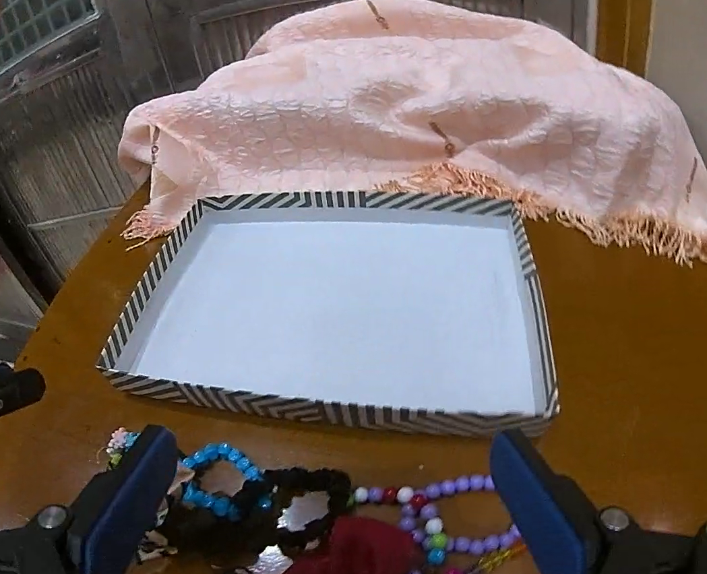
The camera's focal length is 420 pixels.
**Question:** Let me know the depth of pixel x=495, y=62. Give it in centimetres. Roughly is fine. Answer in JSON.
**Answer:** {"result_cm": 42}

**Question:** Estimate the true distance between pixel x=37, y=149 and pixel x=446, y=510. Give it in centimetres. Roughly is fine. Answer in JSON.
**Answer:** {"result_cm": 122}

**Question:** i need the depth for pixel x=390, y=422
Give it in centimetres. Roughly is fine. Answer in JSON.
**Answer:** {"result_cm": 24}

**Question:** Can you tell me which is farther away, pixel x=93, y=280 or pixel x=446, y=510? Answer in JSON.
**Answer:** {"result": "pixel x=93, y=280"}

